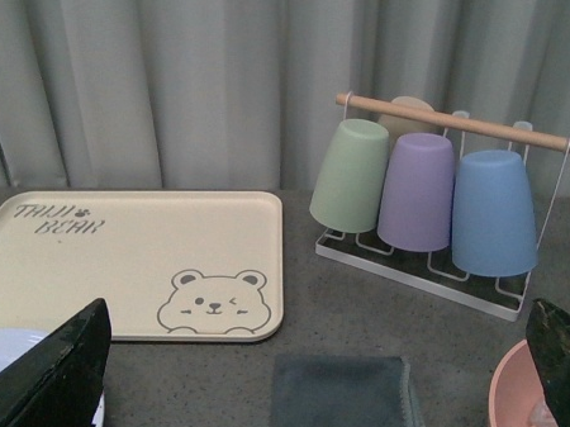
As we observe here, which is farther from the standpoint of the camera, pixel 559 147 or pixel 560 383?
pixel 559 147

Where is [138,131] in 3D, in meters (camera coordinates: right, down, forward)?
(-0.205, -0.115, 0.695)

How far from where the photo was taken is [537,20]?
2.059 ft

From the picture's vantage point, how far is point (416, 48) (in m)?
0.656

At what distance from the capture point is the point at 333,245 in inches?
24.30

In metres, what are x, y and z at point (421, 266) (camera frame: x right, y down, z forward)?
(0.154, 0.060, 0.581)

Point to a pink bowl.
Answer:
(516, 402)

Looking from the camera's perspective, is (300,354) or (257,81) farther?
(257,81)

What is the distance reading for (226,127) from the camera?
69.2 cm

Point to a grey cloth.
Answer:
(348, 422)

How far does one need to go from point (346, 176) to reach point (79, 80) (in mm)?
375

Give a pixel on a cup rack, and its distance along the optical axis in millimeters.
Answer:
(419, 278), 562 millimeters

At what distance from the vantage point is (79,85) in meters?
0.647

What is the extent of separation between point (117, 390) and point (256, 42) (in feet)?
1.437

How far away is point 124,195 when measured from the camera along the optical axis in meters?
0.719

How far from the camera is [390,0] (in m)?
0.646

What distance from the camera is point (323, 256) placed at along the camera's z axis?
0.610m

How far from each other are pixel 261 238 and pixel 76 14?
1.169 ft

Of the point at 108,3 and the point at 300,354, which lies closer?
the point at 300,354

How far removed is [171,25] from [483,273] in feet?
1.518
